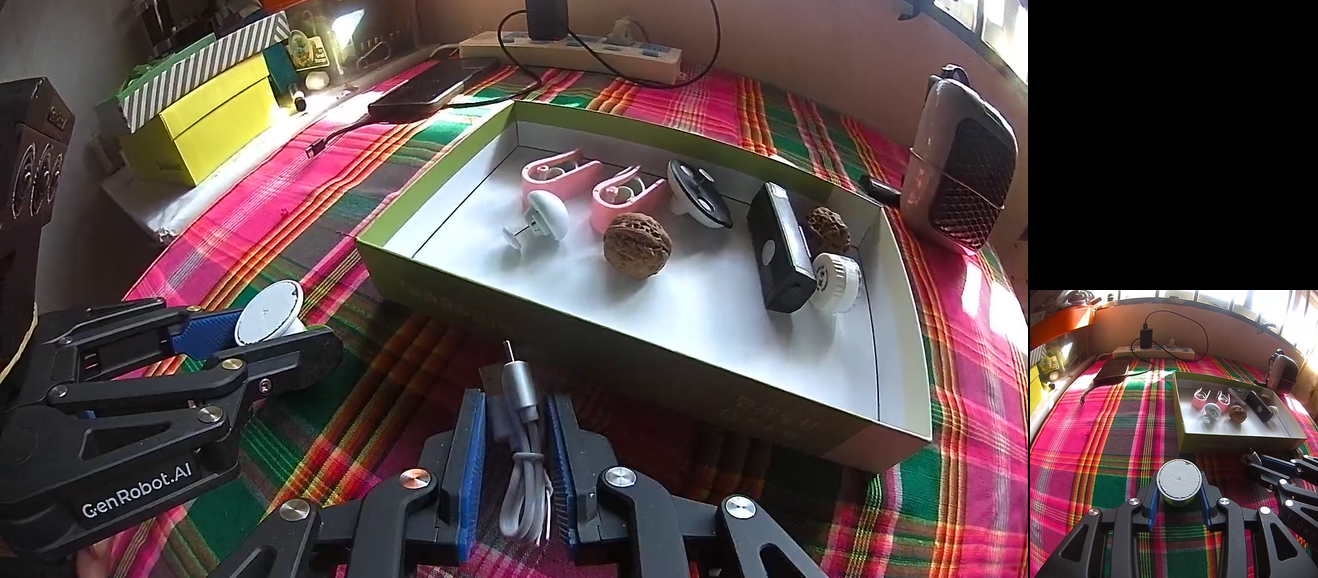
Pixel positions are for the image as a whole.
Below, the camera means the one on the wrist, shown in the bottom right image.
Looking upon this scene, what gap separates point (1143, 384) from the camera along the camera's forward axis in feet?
0.825

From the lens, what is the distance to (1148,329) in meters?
0.317

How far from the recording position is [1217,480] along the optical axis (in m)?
0.140

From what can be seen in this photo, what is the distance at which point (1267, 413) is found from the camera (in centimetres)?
20.5

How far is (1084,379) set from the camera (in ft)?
0.851

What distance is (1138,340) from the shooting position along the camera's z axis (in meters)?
0.383

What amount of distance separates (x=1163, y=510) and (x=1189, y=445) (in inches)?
2.81

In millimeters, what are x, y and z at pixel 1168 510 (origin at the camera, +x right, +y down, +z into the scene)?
(-6, 73, 115)

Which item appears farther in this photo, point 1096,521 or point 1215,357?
point 1215,357

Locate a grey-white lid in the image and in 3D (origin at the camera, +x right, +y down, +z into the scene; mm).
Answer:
(1179, 481), at (4, 35, 96)

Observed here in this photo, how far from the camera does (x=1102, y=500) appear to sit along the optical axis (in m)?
0.112

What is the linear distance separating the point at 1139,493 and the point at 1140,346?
421mm

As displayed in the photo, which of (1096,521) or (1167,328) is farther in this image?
(1167,328)

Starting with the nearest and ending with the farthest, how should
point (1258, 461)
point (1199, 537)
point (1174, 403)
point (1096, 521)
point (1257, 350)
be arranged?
1. point (1096, 521)
2. point (1199, 537)
3. point (1258, 461)
4. point (1174, 403)
5. point (1257, 350)

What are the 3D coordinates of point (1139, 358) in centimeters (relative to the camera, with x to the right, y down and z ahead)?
(-10.4, -22.7, 35.8)

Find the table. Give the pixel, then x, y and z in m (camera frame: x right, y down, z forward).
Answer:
(1090, 445), at (-0.108, 0.013, 0.151)

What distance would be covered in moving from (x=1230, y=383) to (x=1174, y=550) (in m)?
0.279

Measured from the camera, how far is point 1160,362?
1.136ft

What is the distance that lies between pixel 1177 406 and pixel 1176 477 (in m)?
0.106
